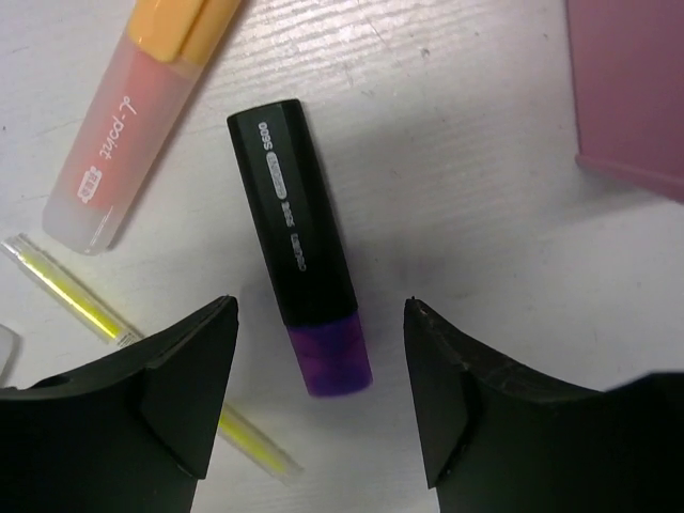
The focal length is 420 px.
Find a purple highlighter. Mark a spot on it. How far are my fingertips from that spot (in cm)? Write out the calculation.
Where the fingertips would meet: pixel (318, 307), depth: about 14.9 cm
Purple highlighter: pixel (281, 173), depth: about 12.9 cm
Forward = object depth - fingertip depth = 12.9 - 14.9 = -2.0 cm
Right of the fingertips: about -1.1 cm
Down from the fingertips: about -4.4 cm
Total distance = sqrt(forward^2 + right^2 + down^2) = sqrt((-2.0)^2 + (-1.1)^2 + (-4.4)^2) = 5.0 cm
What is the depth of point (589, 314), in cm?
15.2
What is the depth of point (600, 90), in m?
0.113
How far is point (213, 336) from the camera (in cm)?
10.6
